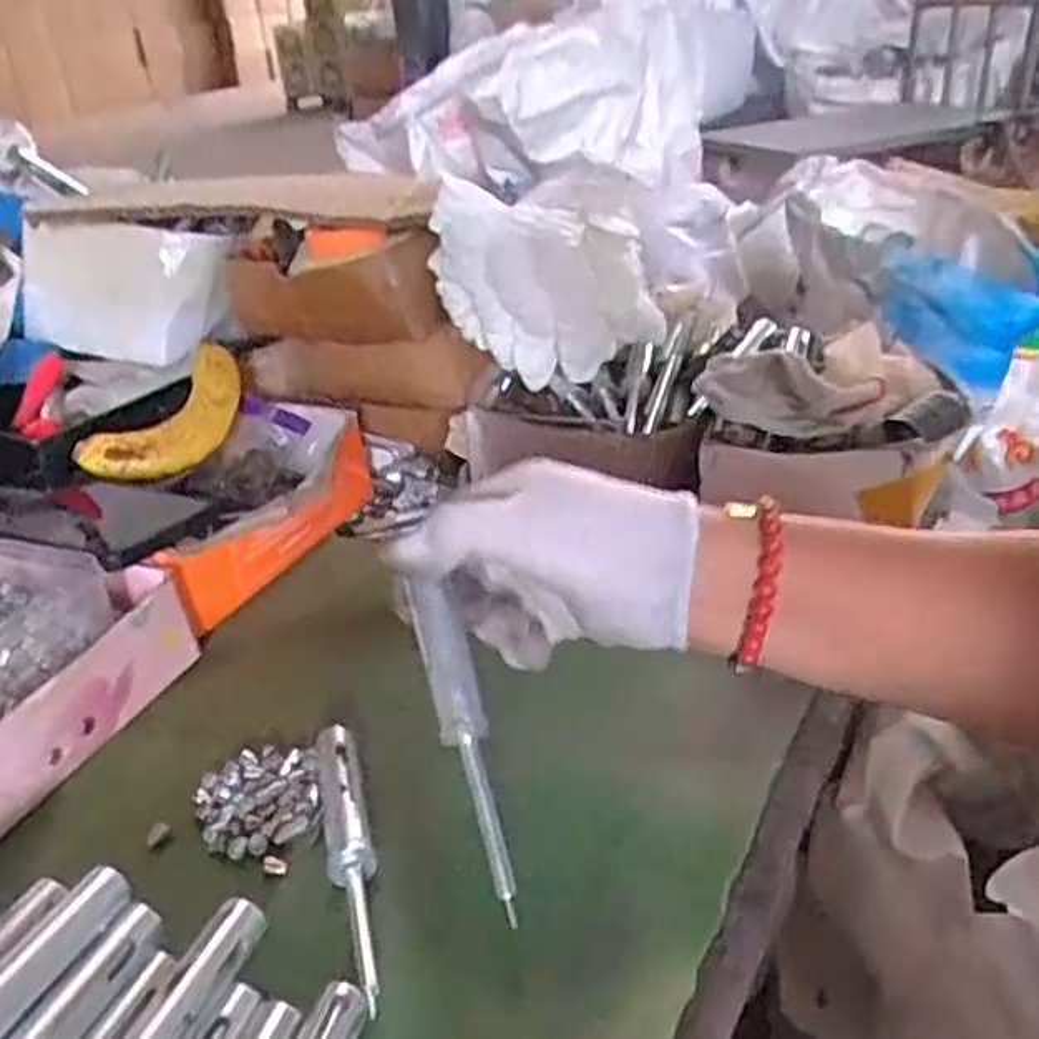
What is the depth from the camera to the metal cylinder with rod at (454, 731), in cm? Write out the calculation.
Edge pixels: (422, 578), (516, 928)
True span across the view: about 13.4 cm
Span in pixels = sqrt((516 - 422)^2 + (928 - 578)^2) = 362 px
Focal length: about 990 px
Depth = focal length * true span / span in pixels = 990 * 13.4 / 362 = 36.6 cm
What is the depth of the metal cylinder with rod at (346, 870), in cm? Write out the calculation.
Edge pixels: (342, 725), (370, 1019)
True span across the view: about 11.8 cm
Span in pixels = sqrt((370 - 342)^2 + (1019 - 725)^2) = 295 px
Depth = focal length * true span / span in pixels = 990 * 11.8 / 295 = 39.6 cm
